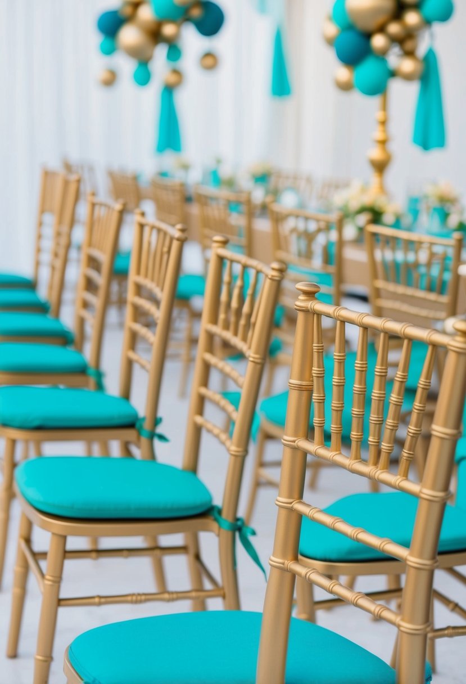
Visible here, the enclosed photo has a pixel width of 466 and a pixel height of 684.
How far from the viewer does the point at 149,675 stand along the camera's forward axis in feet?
3.49

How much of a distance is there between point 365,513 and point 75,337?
1529mm

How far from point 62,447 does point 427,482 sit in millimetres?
2493

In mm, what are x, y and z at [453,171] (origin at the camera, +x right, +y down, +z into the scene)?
(1692, -1307, 7023)

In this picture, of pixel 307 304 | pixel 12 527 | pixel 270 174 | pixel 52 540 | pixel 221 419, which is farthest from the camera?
pixel 270 174

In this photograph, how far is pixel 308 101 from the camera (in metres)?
8.56

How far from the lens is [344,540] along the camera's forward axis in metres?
1.45

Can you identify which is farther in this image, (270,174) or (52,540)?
(270,174)

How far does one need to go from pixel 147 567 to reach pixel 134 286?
0.74m

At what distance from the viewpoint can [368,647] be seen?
2.02m

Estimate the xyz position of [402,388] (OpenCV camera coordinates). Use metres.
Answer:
(0.18, 0.05, 0.97)

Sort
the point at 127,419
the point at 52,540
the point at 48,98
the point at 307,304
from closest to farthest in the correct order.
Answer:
the point at 307,304 → the point at 52,540 → the point at 127,419 → the point at 48,98

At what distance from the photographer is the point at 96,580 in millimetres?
2293

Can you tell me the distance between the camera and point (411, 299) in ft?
8.90

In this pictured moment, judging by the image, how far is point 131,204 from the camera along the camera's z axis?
16.7 feet

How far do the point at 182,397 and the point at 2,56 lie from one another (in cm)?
423

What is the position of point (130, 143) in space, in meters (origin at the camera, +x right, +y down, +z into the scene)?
(-0.86, -1.66, 7.69)

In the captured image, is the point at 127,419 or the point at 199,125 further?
the point at 199,125

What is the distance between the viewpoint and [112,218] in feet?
8.20

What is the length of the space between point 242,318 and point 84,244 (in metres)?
1.20

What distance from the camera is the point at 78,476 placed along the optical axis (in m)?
1.66

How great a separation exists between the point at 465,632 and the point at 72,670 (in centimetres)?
66

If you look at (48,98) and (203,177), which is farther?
(48,98)
